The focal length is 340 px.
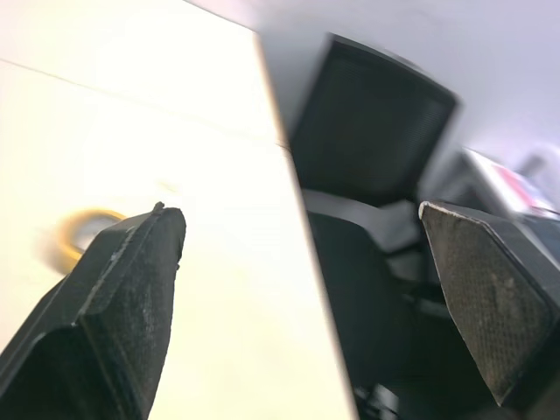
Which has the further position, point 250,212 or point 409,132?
point 409,132

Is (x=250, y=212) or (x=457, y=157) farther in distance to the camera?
(x=457, y=157)

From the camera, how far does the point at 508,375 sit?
64mm

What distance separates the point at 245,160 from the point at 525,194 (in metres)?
0.84

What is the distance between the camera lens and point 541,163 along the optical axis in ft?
3.03

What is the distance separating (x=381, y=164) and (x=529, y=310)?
0.85 m

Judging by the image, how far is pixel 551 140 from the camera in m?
0.93

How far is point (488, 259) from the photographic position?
70mm

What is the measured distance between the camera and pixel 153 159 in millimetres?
305

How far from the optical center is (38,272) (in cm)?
18.3

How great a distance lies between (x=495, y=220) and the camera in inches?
2.95

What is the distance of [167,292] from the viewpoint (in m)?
0.08

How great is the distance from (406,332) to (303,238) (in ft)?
1.94

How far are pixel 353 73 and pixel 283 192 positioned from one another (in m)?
0.54

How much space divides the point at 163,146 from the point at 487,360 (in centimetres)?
31.3

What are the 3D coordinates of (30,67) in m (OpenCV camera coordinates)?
(-0.242, -0.139, 0.329)

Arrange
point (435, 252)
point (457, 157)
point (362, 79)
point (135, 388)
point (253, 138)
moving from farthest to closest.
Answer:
point (457, 157)
point (362, 79)
point (253, 138)
point (435, 252)
point (135, 388)

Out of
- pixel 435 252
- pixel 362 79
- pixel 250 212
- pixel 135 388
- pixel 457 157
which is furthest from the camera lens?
pixel 457 157

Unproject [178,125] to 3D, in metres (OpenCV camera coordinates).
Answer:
(-0.108, -0.091, 0.365)

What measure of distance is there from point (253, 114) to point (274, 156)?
9.8 cm

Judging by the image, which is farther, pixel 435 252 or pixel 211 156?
pixel 211 156

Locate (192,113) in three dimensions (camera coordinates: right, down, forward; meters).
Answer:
(-0.101, -0.113, 0.397)

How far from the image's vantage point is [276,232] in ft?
0.99
